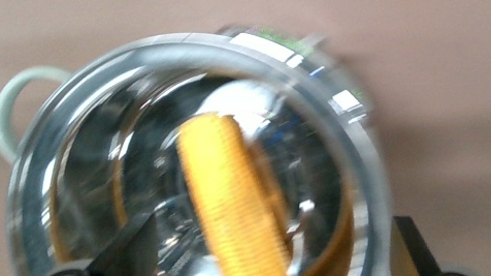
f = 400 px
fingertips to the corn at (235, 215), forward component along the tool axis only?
6.5 centimetres
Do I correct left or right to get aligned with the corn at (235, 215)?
left
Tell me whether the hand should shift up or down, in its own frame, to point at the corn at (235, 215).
down
